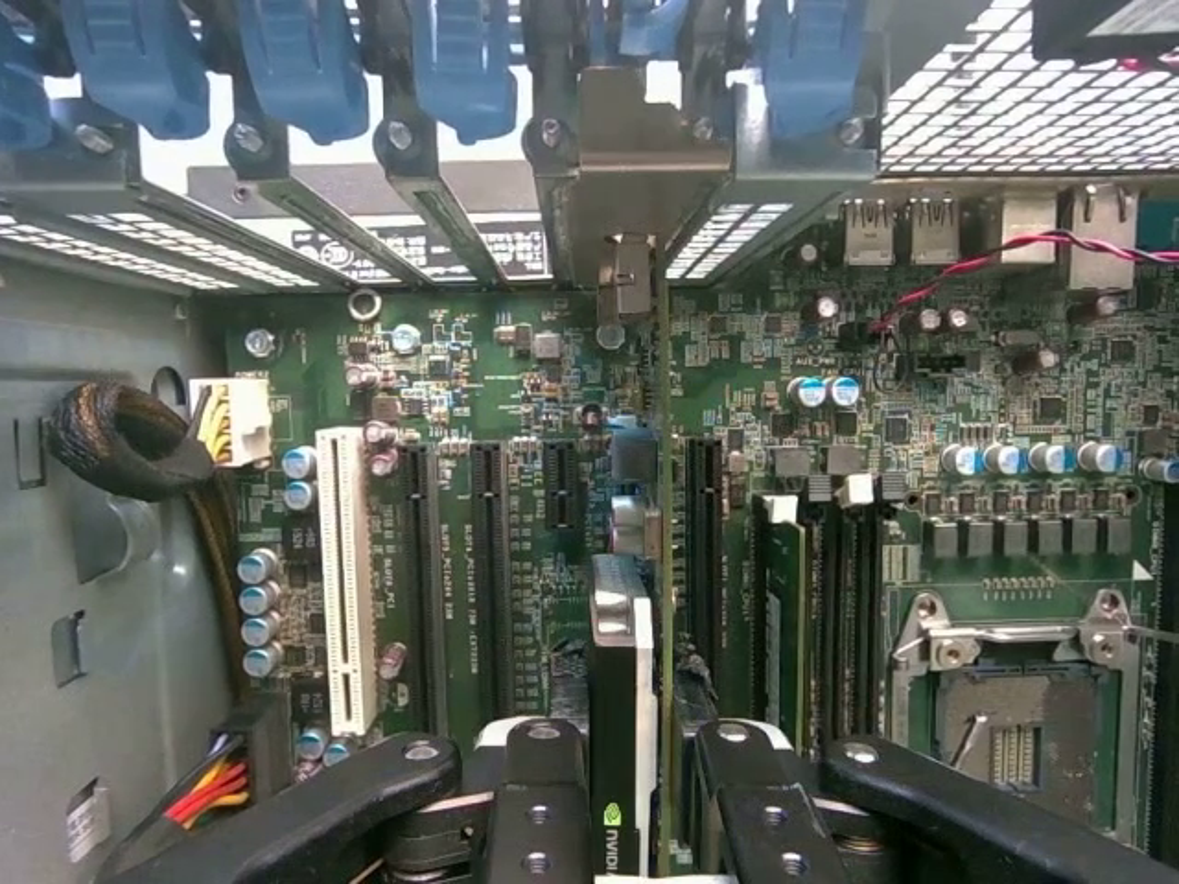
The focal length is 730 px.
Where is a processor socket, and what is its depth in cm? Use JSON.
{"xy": [1004, 709], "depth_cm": 21.7}
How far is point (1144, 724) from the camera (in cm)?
22.0
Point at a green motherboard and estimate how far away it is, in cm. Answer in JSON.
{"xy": [459, 371], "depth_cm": 20.8}
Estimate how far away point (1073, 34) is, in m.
0.077
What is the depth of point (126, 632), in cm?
17.2
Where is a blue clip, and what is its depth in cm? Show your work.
Position in the image: (459, 65)
Edge pixels: (415, 75), (509, 66)
Size in pixels = √((509 - 415)² + (75 - 66)²) = 94 px
True size ≈ 1.1 cm
Distance = focal length · true size / size in pixels = 730 · 1.1 / 94 = 8.5 cm
